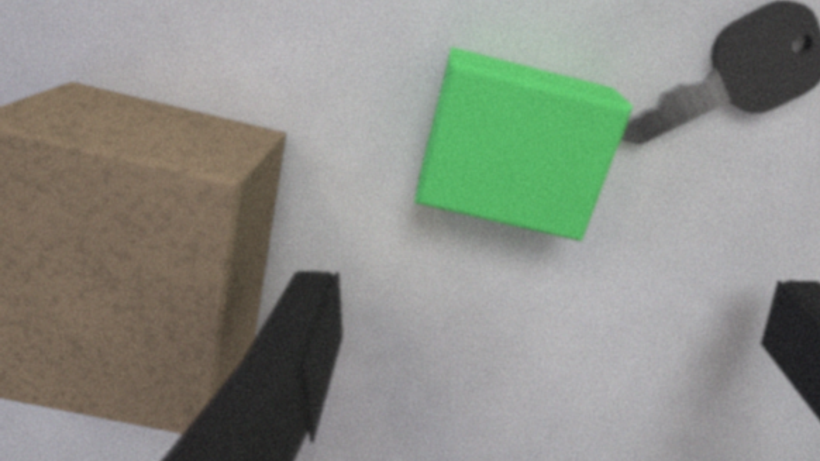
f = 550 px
Is the key positioned to the left or right of the gripper in this frame?
Answer:
Right
How should the TCP move, along its own three axes, to reach the block near (520,144)?
Answer:
0.9 centimetres left, 3.8 centimetres up and 0.2 centimetres back
Which way is the spot at pixel (281,138), left or right of the gripper jaws?
Answer:
Left
how should u move the fingers to reach the box near (128,253) (side, height, depth)
Answer:
8.1 centimetres left, 2.1 centimetres up and 1.3 centimetres back
Which way should you move, and how far in each direction, so you point directly at the spot at pixel (592,312)?
Answer:
1.2 centimetres right and 1.1 centimetres down
i need the depth for the key
Answer:
About 11.2 centimetres
